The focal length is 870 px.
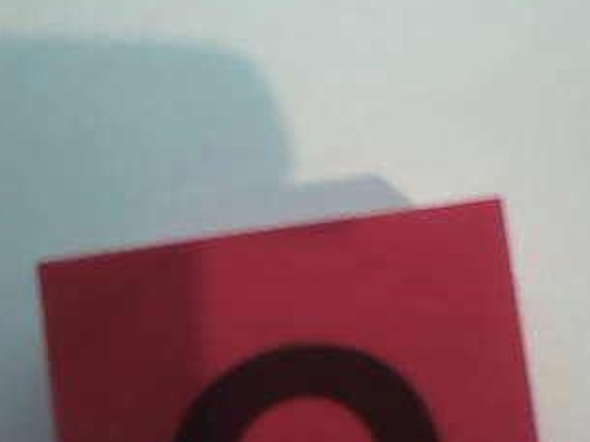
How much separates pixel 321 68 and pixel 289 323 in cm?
6.5

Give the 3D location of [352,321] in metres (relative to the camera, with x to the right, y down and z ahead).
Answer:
(0.006, 0.011, 0.092)

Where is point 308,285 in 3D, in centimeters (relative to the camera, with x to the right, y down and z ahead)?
(0.1, 0.7, 9.3)

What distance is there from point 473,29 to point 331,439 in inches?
3.23

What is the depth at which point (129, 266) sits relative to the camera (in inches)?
3.69

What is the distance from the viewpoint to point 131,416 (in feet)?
0.30

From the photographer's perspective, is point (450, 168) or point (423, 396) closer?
point (423, 396)

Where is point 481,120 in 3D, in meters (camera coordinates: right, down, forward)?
(0.032, -0.017, 0.145)

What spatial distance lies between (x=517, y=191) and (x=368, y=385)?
0.213 ft

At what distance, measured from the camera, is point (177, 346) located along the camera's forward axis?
9.2 centimetres

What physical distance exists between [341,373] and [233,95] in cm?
6.8

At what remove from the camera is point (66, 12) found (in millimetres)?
148

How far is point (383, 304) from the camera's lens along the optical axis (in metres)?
0.09

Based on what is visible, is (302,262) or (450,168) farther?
(450,168)

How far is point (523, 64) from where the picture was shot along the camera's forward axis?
0.15 m

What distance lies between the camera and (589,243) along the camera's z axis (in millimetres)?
144

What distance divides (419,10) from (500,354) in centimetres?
7.5

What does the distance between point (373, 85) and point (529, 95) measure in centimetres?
2.7

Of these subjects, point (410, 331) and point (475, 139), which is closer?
point (410, 331)

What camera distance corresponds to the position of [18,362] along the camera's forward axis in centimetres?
14.6

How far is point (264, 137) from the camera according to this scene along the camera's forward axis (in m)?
0.15
